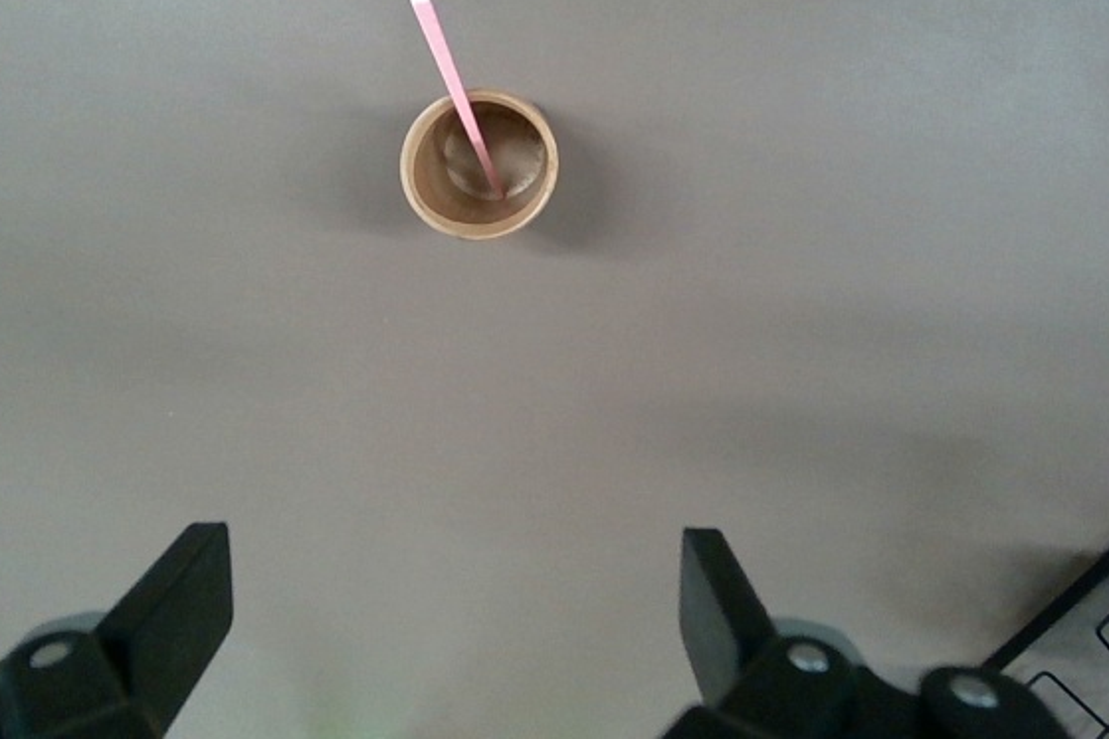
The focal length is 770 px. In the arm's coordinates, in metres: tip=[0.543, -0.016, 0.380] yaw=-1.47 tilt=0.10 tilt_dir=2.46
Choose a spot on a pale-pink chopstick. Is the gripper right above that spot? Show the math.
Pale-pink chopstick: at (422, 6)
Where the gripper would land: (530, 250)
Gap right in the picture ≈ -0.035 m
Gap up in the picture ≈ 0.136 m
Picture right, in the arm's axes = (cos(yaw), sin(yaw)) = (cos(-1.47), sin(-1.47)) = (0.101, -0.995)
Picture up, in the arm's axes = (-sin(yaw), cos(yaw)) = (0.995, 0.101)
Move = gap right × picture right + gap up × picture up = -0.035 × (0.101, -0.995) + 0.136 × (0.995, 0.101) = (0.132, 0.049) m
New position = tip + move = (0.543, -0.016) + (0.132, 0.049) = (0.675, 0.033) m
Length of the move = √(0.132² + 0.049²) = 0.141 m
Lined up (within 0.02 m)? 0.141 ≥ 0.02, so no
